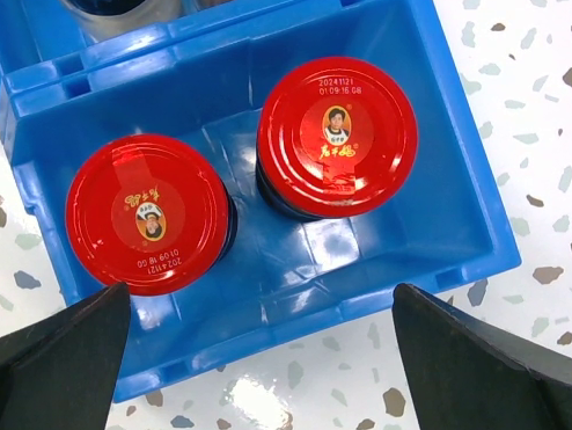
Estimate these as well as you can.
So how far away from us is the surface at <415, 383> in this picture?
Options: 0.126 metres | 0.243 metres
0.126 metres
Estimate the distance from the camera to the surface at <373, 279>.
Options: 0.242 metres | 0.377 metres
0.242 metres
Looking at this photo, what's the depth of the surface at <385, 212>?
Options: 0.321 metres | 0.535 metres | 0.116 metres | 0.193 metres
0.321 metres
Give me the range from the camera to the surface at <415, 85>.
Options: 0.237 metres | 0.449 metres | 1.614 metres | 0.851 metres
0.237 metres
